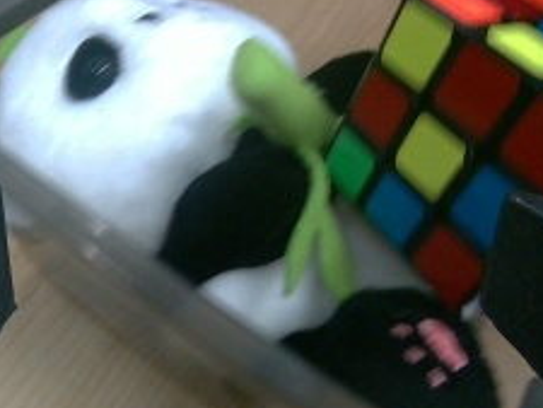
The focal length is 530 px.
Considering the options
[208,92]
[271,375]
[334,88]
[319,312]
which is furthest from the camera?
[334,88]

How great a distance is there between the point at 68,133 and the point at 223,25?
0.220ft

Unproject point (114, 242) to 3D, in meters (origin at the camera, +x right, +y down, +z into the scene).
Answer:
(-0.039, 0.010, 0.127)

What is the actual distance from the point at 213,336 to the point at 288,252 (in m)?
0.038

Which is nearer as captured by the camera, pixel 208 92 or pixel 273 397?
pixel 273 397

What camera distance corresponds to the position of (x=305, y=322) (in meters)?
0.151

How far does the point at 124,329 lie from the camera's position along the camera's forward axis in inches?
9.33

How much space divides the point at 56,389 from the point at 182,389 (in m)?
0.056

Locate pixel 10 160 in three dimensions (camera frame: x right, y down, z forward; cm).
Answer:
(-7.1, -1.2, 13.5)

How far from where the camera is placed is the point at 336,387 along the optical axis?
11.8 centimetres

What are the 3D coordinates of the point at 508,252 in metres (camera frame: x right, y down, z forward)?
(0.038, 0.008, 0.091)

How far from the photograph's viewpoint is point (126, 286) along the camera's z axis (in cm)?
12.3

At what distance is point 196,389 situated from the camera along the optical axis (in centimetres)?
23.1

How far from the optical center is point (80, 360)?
0.762 ft

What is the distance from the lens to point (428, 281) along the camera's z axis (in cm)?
14.3

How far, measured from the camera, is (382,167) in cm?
14.5

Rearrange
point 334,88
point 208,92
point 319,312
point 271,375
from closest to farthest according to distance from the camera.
point 271,375, point 319,312, point 208,92, point 334,88

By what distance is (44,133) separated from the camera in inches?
6.59

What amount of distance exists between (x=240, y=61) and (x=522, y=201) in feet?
0.249

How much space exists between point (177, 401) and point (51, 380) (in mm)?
57

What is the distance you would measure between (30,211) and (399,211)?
0.319 ft
